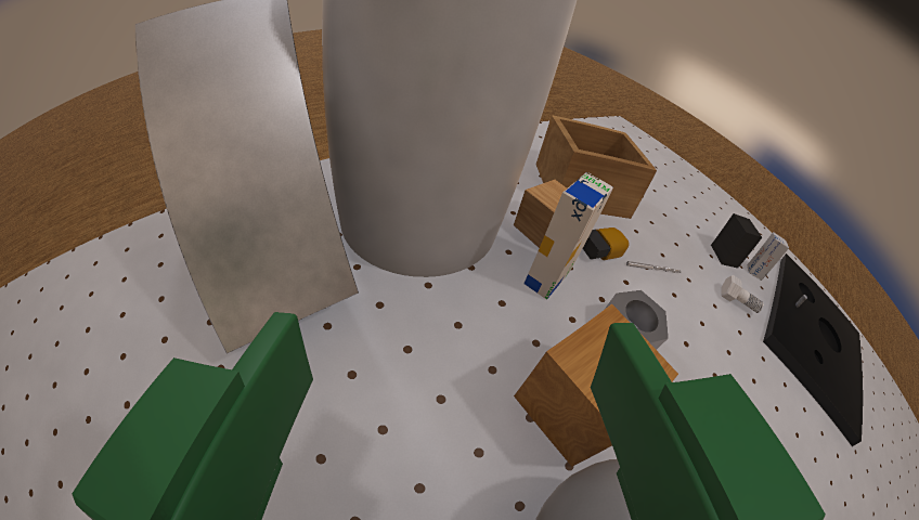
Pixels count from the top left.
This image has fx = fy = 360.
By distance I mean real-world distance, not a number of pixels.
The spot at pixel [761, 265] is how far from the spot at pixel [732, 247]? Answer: 51 millimetres.
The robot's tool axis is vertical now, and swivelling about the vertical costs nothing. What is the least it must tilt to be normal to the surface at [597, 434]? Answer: 90 degrees.
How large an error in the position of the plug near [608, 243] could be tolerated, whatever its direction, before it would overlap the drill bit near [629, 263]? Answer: 6 millimetres.
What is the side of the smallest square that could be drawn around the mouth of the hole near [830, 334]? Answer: 47 millimetres.
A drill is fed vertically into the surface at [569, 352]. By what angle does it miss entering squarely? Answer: 0 degrees.
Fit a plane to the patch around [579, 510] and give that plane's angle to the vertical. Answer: 33 degrees.
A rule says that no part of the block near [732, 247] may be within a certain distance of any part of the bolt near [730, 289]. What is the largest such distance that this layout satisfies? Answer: 34 millimetres.
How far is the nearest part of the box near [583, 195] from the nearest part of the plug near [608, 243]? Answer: 23 millimetres.
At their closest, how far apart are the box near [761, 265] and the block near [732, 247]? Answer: 16 millimetres.
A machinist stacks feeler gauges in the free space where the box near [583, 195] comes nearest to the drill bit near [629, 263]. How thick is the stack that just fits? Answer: 56 millimetres.
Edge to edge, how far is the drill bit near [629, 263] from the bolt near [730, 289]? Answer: 47 millimetres.
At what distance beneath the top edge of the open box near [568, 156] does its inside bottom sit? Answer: 49 millimetres.
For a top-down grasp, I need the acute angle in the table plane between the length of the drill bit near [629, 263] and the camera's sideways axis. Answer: 1 degree.
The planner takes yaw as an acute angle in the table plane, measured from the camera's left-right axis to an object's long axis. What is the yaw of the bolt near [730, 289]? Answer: 32 degrees.
